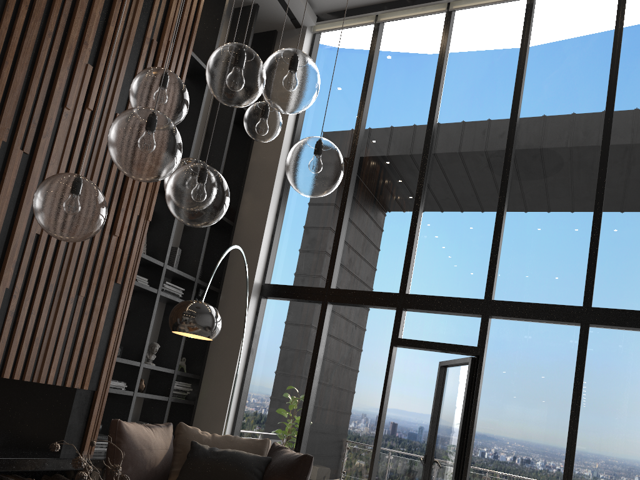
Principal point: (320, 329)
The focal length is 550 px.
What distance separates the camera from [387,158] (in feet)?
20.1

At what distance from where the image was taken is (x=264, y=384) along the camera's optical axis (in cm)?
620

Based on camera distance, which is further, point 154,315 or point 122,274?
point 154,315

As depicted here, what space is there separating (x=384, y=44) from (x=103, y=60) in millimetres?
3478

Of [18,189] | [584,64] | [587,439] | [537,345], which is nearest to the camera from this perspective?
[18,189]

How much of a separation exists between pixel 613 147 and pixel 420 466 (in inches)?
249

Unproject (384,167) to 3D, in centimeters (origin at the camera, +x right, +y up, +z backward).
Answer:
(73, 182, -613)

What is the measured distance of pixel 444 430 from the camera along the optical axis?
18.5ft

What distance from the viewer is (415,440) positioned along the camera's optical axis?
22.8 metres

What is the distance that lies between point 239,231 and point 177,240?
747mm

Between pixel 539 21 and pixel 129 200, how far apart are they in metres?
4.57

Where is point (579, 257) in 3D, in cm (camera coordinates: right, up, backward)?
(240, 66, -505)

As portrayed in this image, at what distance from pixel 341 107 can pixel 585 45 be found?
264 cm

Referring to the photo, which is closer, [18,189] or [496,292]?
[18,189]

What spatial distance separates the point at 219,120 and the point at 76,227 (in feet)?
16.2

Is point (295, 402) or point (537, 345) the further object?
point (295, 402)

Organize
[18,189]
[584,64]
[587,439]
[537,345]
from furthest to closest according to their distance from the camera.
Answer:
[584,64] > [537,345] > [587,439] > [18,189]

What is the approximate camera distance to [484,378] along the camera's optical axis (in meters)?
5.18

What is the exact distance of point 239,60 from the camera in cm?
163

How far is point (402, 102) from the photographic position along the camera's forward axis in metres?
6.21

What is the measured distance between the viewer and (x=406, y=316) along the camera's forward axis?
18.5 feet

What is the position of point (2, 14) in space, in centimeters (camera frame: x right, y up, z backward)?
(-216, 214, -372)

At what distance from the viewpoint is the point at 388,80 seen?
636cm
